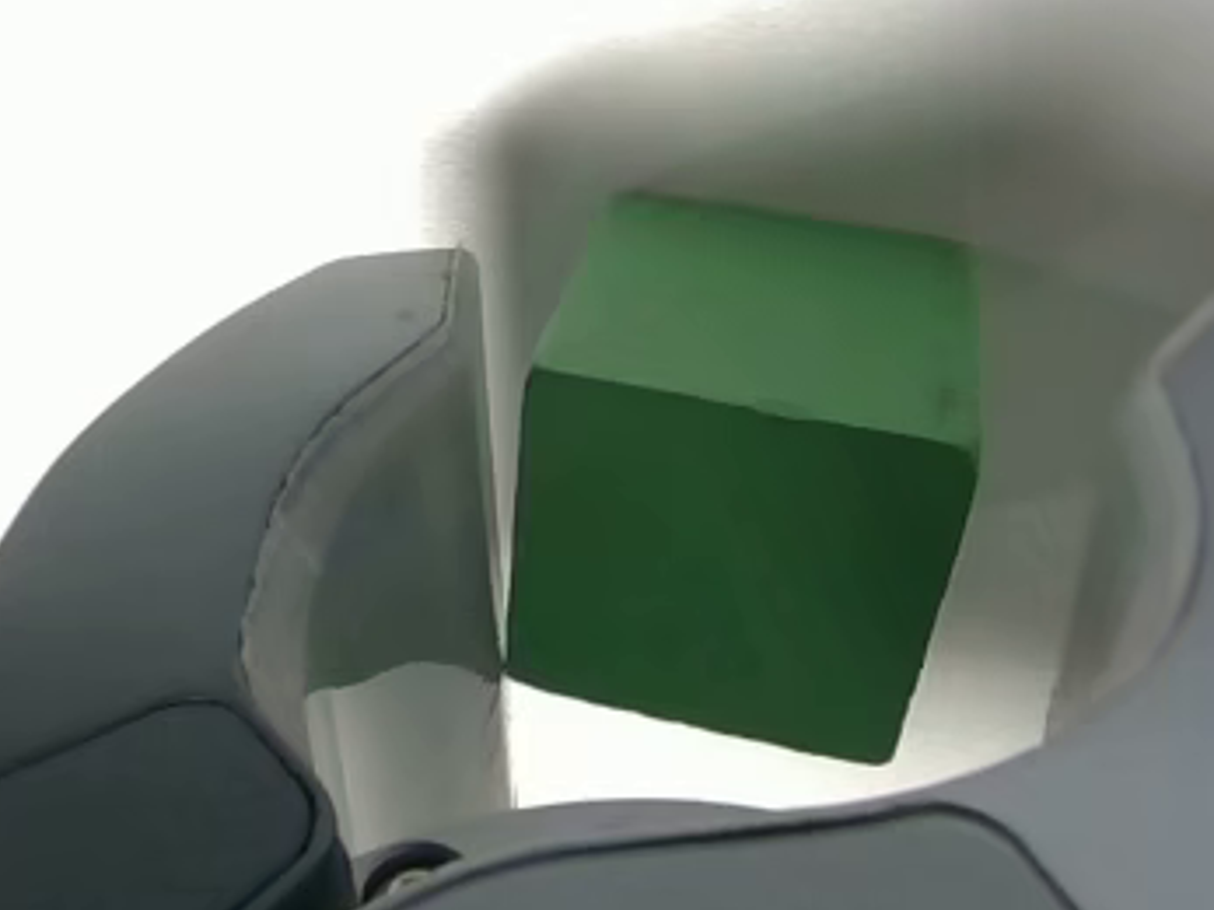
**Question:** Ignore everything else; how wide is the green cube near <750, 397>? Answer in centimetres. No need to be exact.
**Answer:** 4 cm wide.

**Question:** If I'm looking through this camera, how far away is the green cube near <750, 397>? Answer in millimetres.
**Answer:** Maybe 119 mm.

